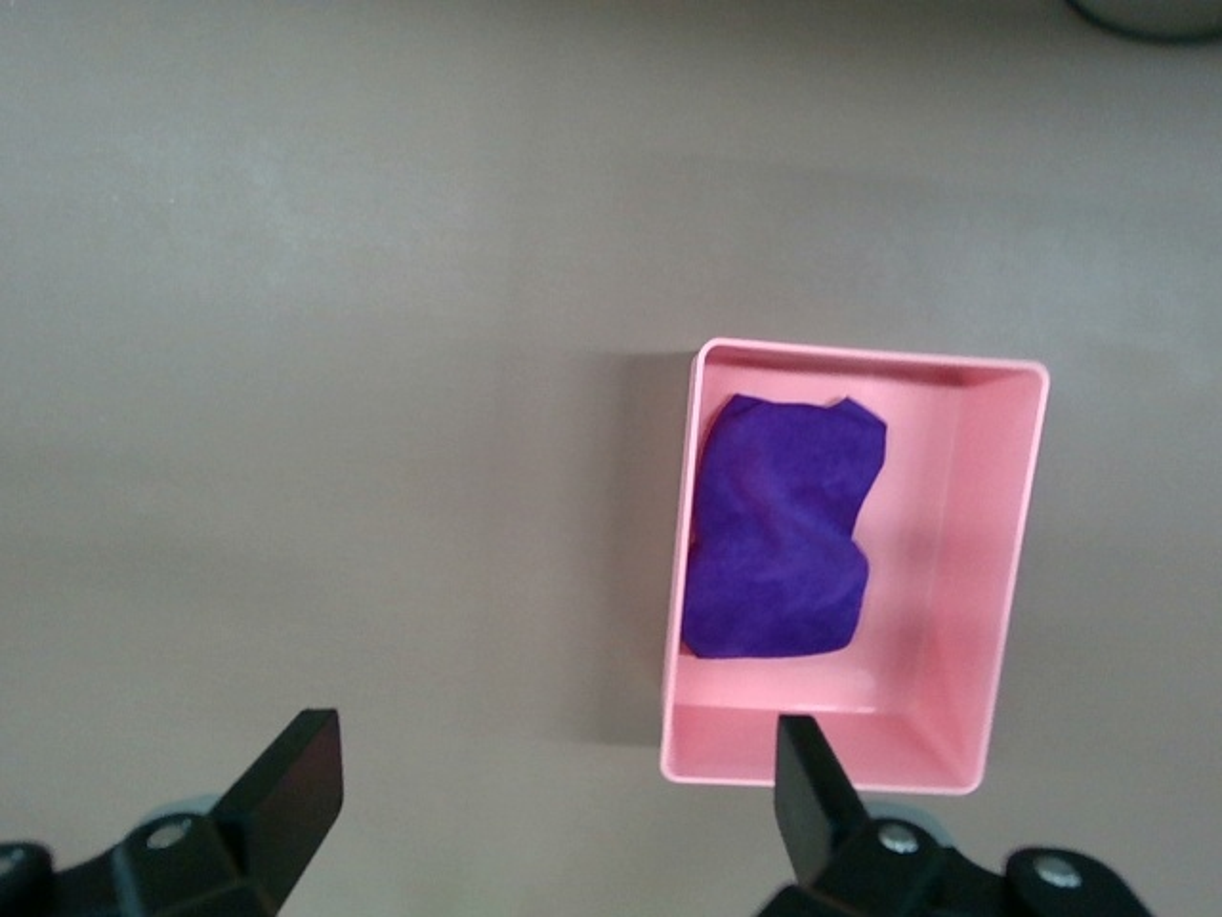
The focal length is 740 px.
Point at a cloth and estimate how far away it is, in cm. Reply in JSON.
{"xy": [778, 572], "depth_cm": 59.3}
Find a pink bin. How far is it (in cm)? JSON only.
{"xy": [902, 702], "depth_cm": 64.2}
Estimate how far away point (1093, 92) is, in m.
0.562
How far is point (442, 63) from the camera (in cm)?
54.7
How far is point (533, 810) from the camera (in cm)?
64.9
